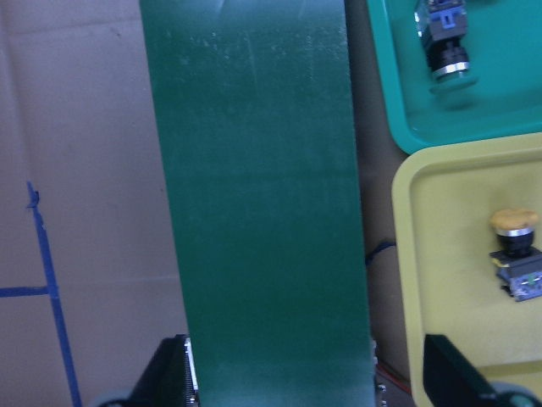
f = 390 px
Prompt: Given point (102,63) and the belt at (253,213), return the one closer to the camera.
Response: belt at (253,213)

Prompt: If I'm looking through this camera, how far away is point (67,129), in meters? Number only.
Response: 0.377

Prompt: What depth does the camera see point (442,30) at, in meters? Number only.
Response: 0.309

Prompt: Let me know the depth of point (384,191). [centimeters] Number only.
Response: 37.0

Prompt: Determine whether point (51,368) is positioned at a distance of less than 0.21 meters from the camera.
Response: No.

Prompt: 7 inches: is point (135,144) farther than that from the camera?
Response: Yes.

